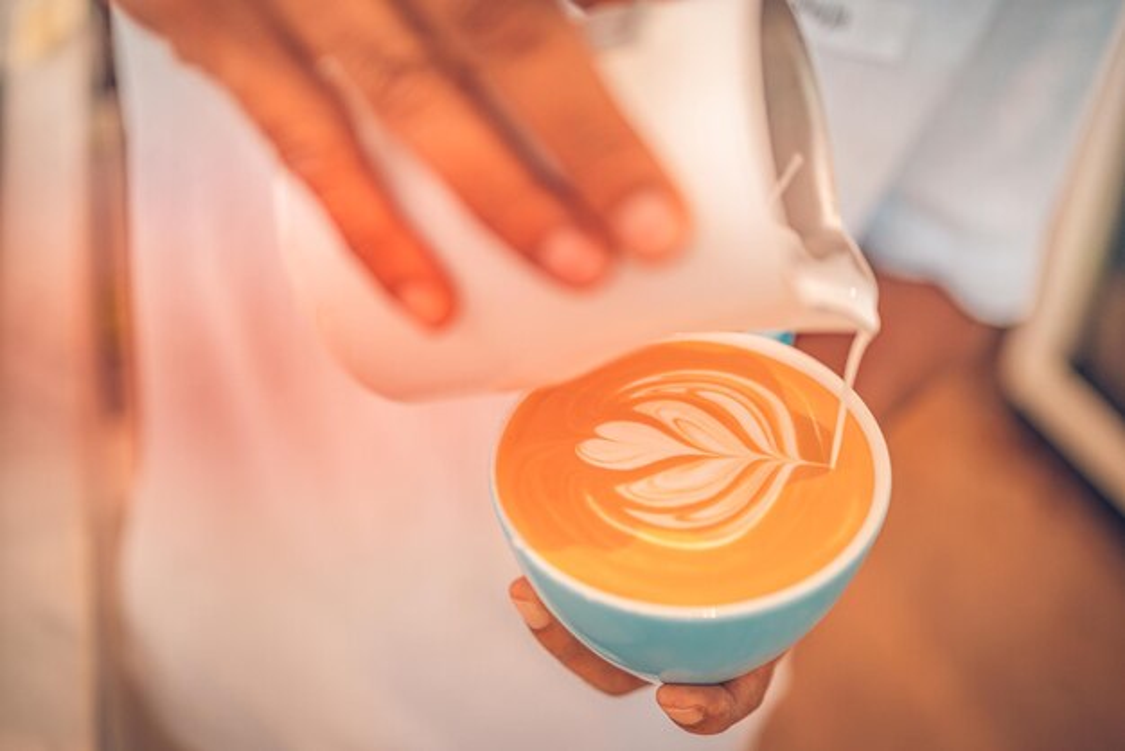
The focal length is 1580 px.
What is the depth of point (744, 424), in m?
0.477
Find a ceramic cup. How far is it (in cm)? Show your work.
Position in the image: (712, 626)
Opposite edges: (601, 654), (888, 464)
Apparent span = √((888 − 601)² + (654 − 464)²) = 344 px
Real span ≈ 9.2 cm
Distance from the camera = focal length × real span / apparent span = 1580 × 9.2 / 344 = 42.3 cm
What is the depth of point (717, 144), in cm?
36.0
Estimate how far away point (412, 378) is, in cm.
41.4
